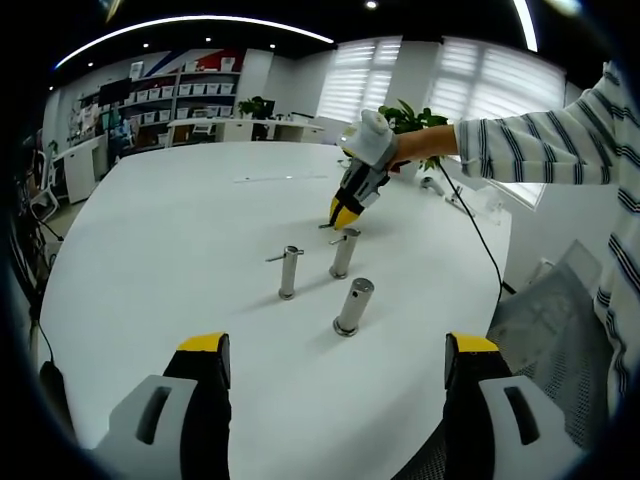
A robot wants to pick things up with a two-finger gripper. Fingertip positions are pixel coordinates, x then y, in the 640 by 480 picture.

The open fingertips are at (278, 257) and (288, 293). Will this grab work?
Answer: Yes

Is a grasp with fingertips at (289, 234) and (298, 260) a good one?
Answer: No

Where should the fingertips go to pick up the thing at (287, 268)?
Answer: [[263, 290], [299, 260]]

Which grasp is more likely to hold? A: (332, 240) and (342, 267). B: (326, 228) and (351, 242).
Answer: A

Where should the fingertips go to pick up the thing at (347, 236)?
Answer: [[322, 246], [367, 259]]

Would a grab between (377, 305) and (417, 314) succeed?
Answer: No

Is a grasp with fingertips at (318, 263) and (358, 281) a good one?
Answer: No

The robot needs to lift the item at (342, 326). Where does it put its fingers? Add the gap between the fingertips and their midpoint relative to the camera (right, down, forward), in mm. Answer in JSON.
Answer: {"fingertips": [[331, 295], [377, 317]], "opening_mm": 49, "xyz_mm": [18, 58, 193]}

